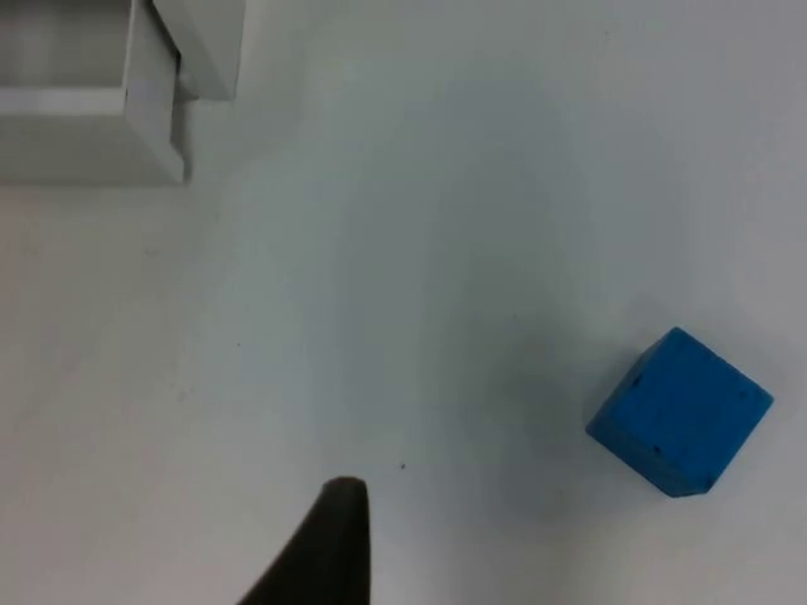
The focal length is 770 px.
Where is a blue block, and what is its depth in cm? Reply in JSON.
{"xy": [681, 409], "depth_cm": 30.9}
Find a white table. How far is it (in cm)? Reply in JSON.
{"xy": [441, 252], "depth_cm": 38.7}
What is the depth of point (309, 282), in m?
0.385
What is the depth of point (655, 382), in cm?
31.3
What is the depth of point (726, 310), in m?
0.373
